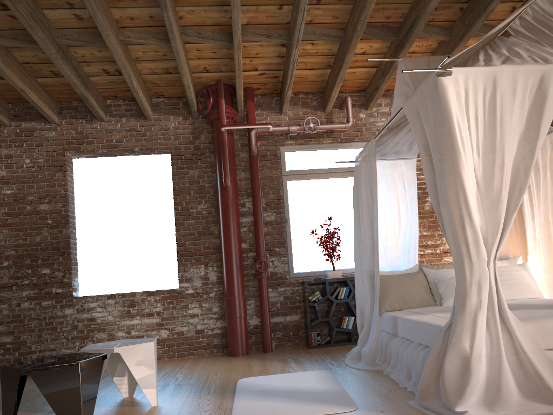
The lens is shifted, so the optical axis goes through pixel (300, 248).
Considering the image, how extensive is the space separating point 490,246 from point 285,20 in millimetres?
3214

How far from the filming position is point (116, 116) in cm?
615

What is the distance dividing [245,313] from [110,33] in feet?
11.0

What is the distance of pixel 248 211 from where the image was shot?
6245 millimetres

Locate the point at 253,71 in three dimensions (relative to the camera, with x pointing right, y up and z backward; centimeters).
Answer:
(-57, 213, -573)

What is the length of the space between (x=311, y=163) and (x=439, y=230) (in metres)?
1.98

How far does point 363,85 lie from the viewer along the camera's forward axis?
6.37 meters

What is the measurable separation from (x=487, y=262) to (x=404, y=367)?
1261 millimetres

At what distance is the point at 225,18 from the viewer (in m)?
4.63

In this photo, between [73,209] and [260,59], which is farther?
[73,209]

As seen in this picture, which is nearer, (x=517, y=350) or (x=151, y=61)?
(x=517, y=350)

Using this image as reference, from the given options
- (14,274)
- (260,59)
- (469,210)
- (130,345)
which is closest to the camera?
(469,210)

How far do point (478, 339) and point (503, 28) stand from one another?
2.20 meters

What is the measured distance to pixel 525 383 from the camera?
9.17ft

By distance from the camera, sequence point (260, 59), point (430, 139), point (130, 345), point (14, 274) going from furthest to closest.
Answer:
point (14, 274), point (260, 59), point (130, 345), point (430, 139)

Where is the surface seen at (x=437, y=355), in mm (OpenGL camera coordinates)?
(870, -674, -3016)

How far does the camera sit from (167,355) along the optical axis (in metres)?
6.01

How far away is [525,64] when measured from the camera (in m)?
2.97

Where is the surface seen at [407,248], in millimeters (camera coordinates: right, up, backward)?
(1158, 5, -5117)

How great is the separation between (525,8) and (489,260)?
1909 millimetres

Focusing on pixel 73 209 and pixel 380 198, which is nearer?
pixel 380 198

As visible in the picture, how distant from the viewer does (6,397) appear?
2917 millimetres

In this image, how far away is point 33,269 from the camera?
5.91 metres
